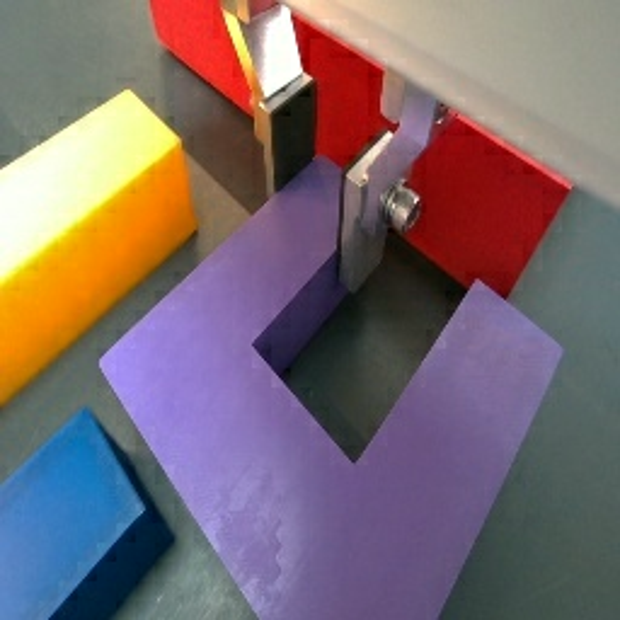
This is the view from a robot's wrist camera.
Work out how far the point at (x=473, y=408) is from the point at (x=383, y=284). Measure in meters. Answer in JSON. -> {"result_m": 0.058}
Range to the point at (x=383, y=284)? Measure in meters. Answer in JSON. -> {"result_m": 0.163}
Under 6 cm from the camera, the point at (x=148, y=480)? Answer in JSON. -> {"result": false}
